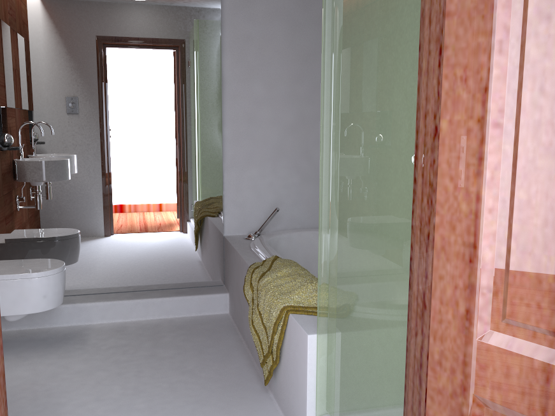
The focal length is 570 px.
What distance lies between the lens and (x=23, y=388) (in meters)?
2.47

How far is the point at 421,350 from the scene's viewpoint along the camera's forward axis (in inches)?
39.3

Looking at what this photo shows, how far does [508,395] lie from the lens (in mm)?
830

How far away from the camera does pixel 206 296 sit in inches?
135

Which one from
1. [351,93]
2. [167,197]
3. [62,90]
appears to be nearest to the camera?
[351,93]

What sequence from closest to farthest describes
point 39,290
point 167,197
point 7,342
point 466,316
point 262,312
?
point 466,316, point 262,312, point 39,290, point 7,342, point 167,197

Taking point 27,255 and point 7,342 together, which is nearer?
point 7,342

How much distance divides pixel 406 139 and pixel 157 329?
229 cm

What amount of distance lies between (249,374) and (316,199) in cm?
142

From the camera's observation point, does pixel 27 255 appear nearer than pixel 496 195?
No

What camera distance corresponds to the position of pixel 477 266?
85 cm

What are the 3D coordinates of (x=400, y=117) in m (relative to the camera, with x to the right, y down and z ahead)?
(0.29, -0.21, 1.33)

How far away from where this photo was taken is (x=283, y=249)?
3476mm

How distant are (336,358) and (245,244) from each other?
1.60 metres

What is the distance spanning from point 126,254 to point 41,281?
73 cm

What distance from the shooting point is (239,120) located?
3512 mm

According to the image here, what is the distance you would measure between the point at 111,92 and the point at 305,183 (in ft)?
4.31

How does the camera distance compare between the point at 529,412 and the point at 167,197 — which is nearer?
the point at 529,412

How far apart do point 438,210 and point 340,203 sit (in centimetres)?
84

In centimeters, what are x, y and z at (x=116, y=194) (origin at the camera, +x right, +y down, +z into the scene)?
(-96, -8, 337)

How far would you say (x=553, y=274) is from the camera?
0.77 metres

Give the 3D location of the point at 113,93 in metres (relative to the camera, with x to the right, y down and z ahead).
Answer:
(-0.95, -0.66, 3.29)

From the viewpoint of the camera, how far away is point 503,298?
0.83 metres
